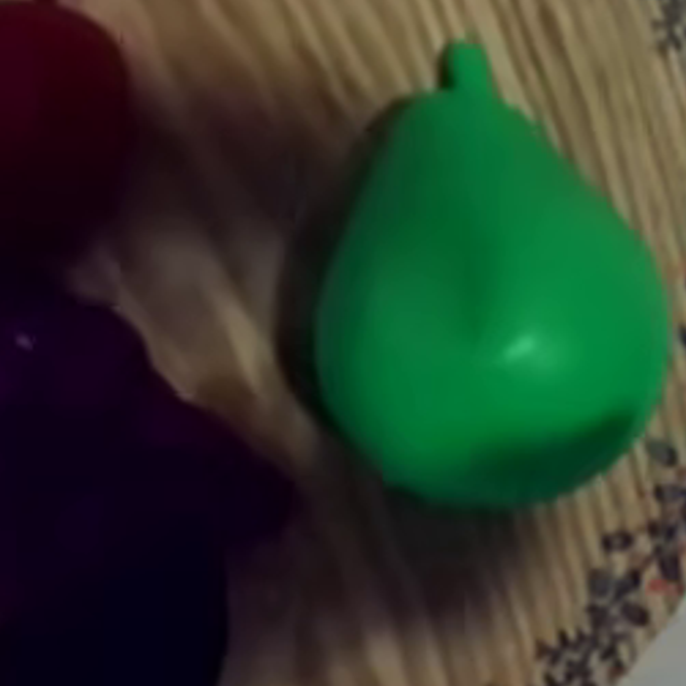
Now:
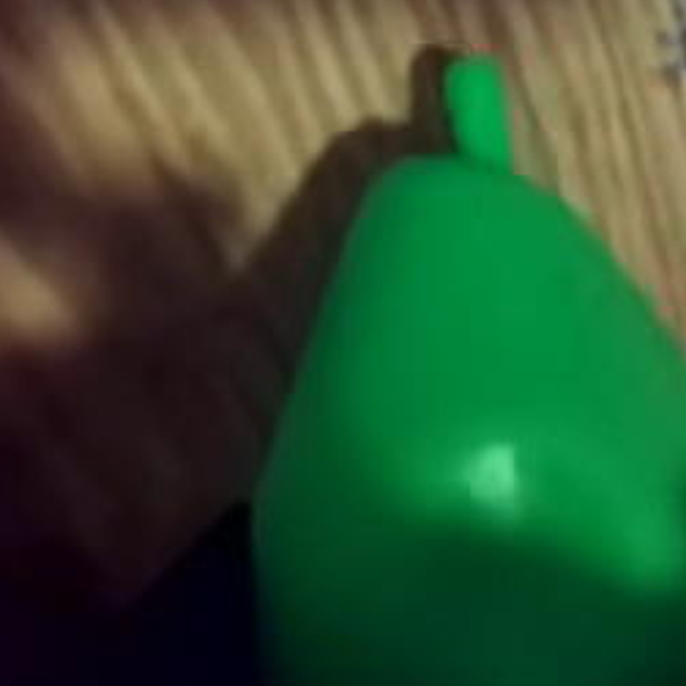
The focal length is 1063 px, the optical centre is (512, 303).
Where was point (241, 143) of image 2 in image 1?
[381, 88]
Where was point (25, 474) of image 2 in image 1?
[212, 318]
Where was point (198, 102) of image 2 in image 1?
[353, 59]
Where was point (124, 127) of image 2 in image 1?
[303, 72]
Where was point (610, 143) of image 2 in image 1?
[623, 95]
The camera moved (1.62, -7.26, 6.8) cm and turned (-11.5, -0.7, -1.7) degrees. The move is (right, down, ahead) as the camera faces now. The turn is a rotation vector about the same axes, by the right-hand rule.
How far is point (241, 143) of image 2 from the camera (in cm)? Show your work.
In image 1: (381, 88)
Lens distortion: too large to triangulate
Estimated depth ≈ 15.6 cm
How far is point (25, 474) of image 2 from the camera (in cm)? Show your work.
In image 1: (212, 318)
Lens distortion: too large to triangulate
Estimated depth ≈ 15.9 cm
